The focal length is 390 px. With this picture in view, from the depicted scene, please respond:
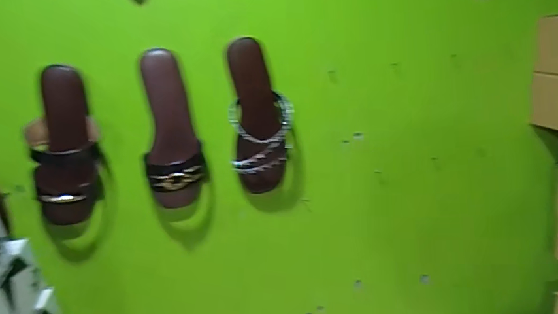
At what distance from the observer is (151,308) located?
81.0cm

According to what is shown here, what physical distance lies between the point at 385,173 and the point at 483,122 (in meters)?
0.209

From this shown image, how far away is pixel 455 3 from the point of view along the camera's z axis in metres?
0.650

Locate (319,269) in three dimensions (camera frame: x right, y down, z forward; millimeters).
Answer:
(103, 287, 999)

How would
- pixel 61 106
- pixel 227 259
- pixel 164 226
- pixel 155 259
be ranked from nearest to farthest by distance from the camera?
pixel 61 106 → pixel 164 226 → pixel 155 259 → pixel 227 259

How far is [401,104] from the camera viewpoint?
0.694 m

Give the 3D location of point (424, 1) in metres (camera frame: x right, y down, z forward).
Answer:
(0.237, -0.252, 0.636)

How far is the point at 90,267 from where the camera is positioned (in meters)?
0.688

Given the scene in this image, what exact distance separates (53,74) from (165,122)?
161 mm

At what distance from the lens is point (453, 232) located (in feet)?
2.713

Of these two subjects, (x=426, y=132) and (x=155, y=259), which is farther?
(x=155, y=259)

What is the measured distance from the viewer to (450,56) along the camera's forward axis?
0.683 meters

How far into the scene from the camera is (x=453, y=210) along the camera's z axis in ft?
2.623

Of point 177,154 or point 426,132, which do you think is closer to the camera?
point 177,154

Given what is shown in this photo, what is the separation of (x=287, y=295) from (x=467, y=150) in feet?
1.785

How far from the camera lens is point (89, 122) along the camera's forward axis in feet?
1.896

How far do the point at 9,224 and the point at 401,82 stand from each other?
672 millimetres

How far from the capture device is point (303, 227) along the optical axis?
1.028 metres

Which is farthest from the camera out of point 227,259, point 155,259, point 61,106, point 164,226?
point 227,259

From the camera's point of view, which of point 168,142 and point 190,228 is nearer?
point 168,142

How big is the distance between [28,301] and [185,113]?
35.7 centimetres

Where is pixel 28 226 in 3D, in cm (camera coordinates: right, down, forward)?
(-39.6, 11.0, 61.8)

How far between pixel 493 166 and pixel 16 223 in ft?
2.799
